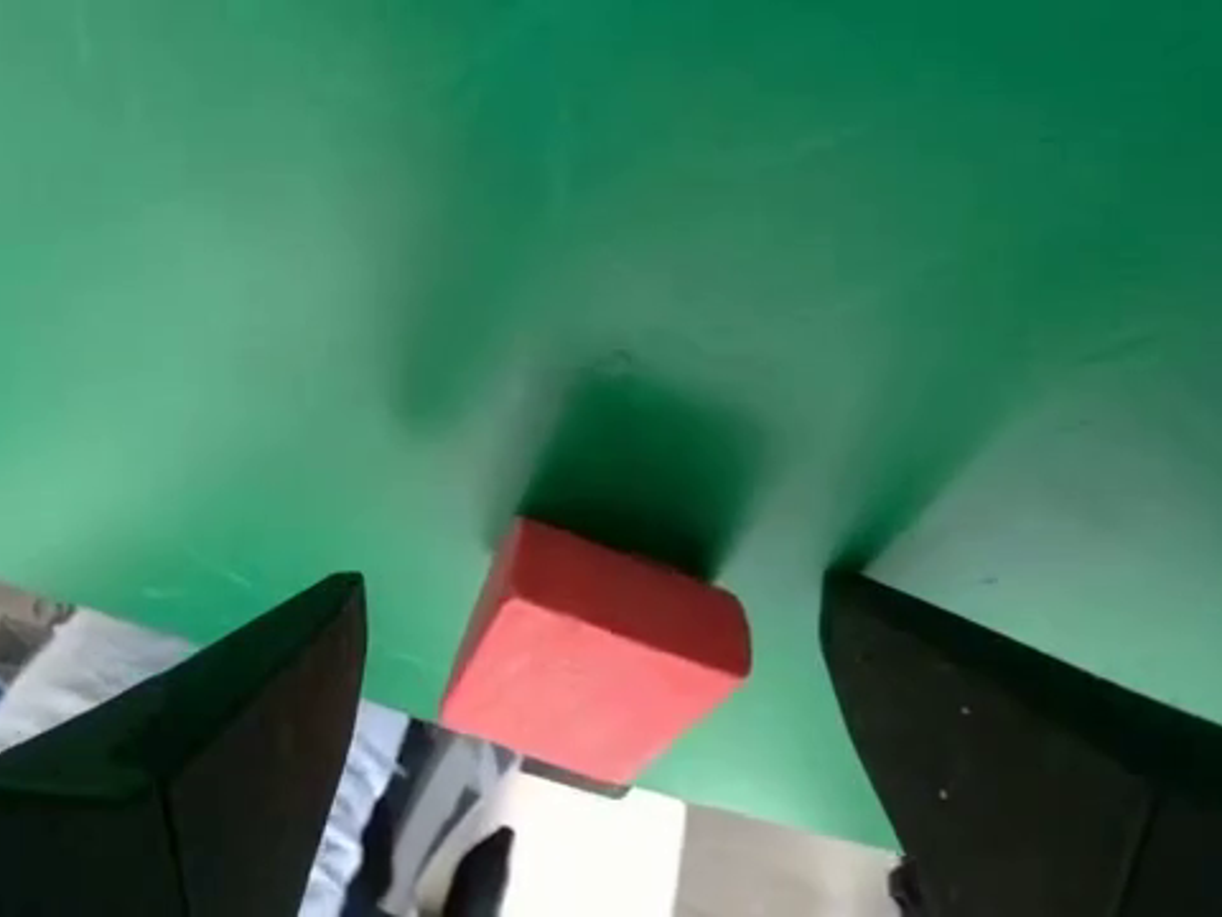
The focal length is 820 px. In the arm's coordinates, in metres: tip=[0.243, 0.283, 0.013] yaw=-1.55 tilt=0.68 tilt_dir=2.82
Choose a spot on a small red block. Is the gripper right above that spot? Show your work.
Small red block: at (596, 648)
Where the gripper would land: (589, 600)
Gap right in the picture ≈ 0.002 m
Gap up in the picture ≈ 0.008 m, after correcting for the viewing angle (in raw pixels, the point is below the landing spot)
Picture right, in the arm's axes = (cos(yaw), sin(yaw)) = (cos(-1.55), sin(-1.55)) = (0.021, -1.000)
Picture up, in the arm's axes = (-sin(yaw), cos(yaw)) = (1.000, 0.021)
Move = gap right × picture right + gap up × picture up = 0.002 × (0.021, -1.000) + 0.008 × (1.000, 0.021) = (0.008, -0.002) m
Goal = tip + move = (0.243, 0.283) + (0.008, -0.002) = (0.251, 0.281) m
Distance to move = √(0.008² + (-0.002)²) = 0.008 m
Lined up (within 0.02 m)? 0.008 < 0.02, so yes
